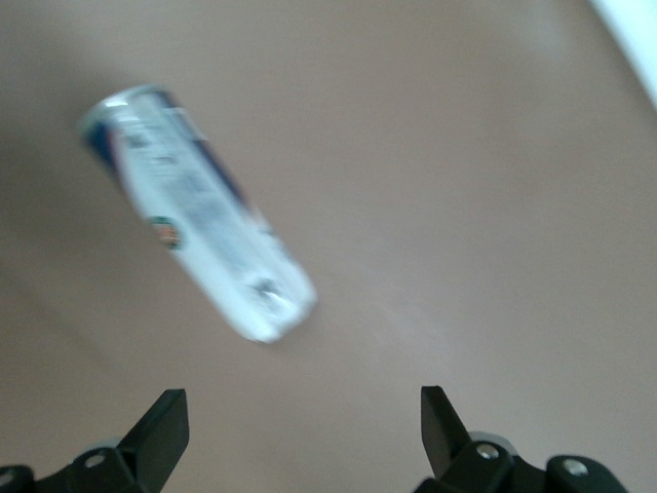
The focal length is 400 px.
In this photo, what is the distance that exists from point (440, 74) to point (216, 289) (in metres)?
0.298

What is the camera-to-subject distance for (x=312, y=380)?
0.401m

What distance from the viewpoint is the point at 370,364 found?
1.348ft

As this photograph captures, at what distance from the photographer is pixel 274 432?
15.68 inches

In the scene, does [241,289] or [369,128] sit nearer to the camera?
[241,289]

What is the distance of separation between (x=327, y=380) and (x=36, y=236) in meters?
0.297

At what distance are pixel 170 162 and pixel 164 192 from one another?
0.022 meters

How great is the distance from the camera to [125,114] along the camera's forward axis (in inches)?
11.19

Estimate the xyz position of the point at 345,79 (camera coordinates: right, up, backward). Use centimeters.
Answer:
(1.4, 16.0, -37.7)

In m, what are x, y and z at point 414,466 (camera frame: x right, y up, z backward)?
(0.091, -0.240, -0.432)

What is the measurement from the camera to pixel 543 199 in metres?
0.431

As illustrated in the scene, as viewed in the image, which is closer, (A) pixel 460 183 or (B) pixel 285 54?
(B) pixel 285 54

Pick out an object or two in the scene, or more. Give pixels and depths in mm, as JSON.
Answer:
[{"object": "can", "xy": [195, 211], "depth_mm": 295}]

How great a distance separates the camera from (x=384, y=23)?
1.241 ft

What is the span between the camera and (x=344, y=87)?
377 millimetres

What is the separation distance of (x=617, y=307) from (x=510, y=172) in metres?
0.215

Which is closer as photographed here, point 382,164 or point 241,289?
point 241,289

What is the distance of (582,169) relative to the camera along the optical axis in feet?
1.430
